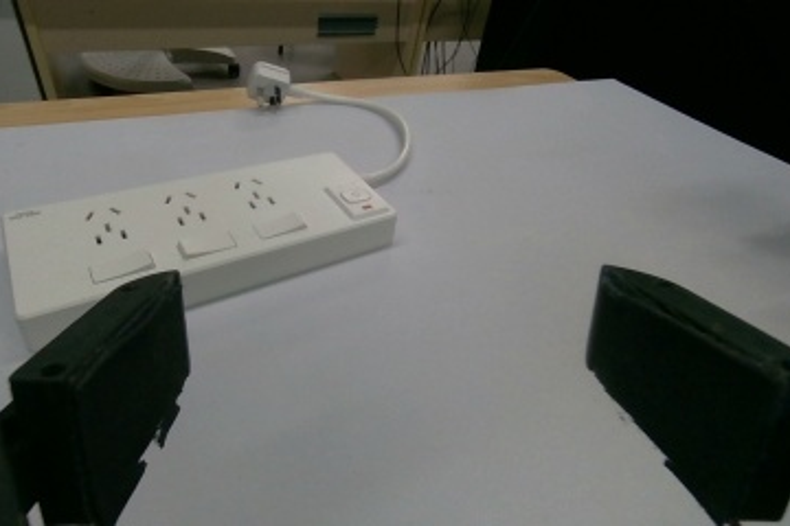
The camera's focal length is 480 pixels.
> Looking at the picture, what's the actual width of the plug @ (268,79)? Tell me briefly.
The width across the plug @ (268,79) works out to 38 mm.
